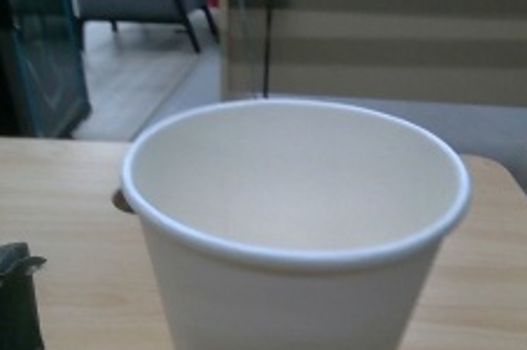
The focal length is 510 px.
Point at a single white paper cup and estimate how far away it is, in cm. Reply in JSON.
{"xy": [292, 290], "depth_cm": 10.4}
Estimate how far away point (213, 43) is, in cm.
342.8
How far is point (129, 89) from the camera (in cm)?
261.0
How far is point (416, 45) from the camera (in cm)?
141.4
